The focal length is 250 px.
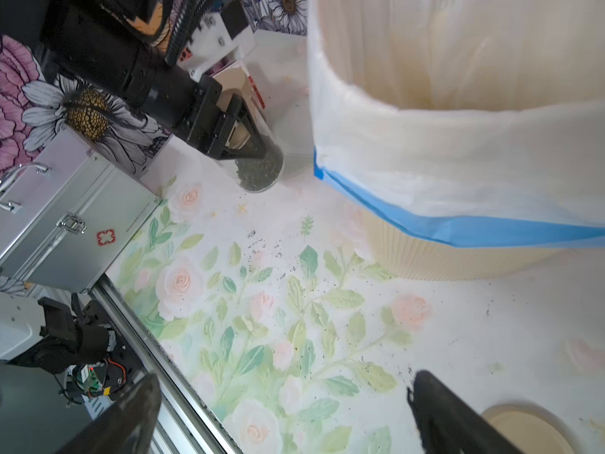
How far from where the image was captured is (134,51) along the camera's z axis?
8.63 inches

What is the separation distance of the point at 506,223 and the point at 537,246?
1.8 cm

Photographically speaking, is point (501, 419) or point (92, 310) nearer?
point (501, 419)

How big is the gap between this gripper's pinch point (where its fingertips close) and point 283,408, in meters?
0.306

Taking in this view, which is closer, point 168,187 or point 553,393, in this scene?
point 553,393

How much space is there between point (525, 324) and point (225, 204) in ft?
1.577

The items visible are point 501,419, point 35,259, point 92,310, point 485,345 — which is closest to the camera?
point 501,419

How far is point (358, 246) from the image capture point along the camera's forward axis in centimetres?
40.3

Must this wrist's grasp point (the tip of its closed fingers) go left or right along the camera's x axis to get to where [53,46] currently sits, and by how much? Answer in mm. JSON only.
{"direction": "left", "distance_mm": 184}

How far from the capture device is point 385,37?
0.275 metres

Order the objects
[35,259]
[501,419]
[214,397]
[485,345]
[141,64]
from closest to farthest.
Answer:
[141,64] < [501,419] < [485,345] < [214,397] < [35,259]

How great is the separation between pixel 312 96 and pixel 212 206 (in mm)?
412

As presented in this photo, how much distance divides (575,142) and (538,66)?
0.269m

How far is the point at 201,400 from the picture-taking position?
1.215ft

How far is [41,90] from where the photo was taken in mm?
457

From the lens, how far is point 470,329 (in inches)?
12.93

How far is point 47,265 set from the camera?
1.388ft

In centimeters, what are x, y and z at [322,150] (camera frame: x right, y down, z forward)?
(1.2, -4.4, 16.3)

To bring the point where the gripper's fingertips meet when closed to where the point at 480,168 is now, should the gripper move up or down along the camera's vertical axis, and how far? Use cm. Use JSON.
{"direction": "up", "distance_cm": 7.8}

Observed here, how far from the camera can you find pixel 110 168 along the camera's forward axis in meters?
0.446

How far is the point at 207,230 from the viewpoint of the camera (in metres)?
0.483

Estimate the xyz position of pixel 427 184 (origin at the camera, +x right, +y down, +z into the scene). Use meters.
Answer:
(0.065, -0.020, 0.138)

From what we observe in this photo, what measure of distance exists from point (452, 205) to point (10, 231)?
624 mm

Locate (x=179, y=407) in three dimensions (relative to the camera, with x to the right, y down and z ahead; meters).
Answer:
(-0.192, 0.261, 0.372)

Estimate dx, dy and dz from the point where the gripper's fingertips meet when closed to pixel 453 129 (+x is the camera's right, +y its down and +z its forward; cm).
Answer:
(6.3, -8.9, 1.0)

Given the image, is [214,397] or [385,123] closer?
[385,123]

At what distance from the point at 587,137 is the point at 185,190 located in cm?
57.0
